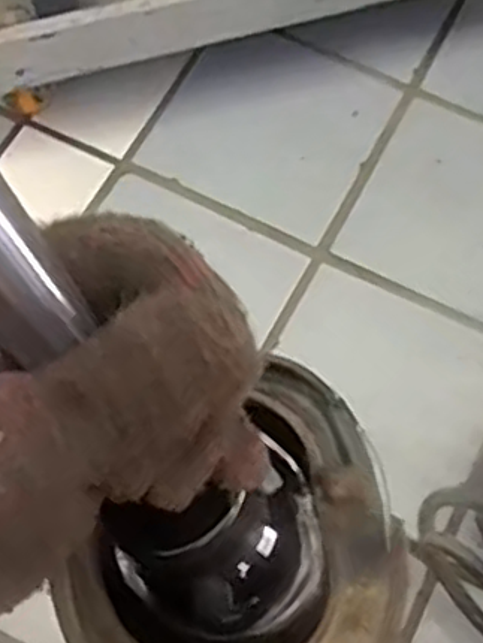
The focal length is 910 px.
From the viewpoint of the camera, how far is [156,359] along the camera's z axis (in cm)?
20.6

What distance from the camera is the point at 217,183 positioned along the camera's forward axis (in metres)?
0.893

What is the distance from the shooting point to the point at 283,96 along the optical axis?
36.74 inches

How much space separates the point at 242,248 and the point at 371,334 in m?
0.142

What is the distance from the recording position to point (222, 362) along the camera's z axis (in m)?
0.206

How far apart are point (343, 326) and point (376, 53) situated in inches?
12.52

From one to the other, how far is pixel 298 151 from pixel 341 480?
0.578m

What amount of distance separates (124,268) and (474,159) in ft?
2.437

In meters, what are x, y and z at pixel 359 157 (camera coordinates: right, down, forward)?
(0.118, -0.161, 0.909)

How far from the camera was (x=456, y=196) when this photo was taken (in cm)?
89.5

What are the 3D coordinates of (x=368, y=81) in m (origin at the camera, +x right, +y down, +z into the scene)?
(0.133, -0.248, 0.959)

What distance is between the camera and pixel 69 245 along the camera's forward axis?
0.234 m

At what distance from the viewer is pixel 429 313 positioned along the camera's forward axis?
0.842 metres

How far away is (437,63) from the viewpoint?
96.2cm

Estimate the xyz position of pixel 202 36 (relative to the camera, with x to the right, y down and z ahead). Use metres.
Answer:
(-0.033, -0.251, 0.828)

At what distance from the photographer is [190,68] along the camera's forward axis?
94.2cm

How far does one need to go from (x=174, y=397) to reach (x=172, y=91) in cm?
77.4

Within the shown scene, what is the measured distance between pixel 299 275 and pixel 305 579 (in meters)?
0.492
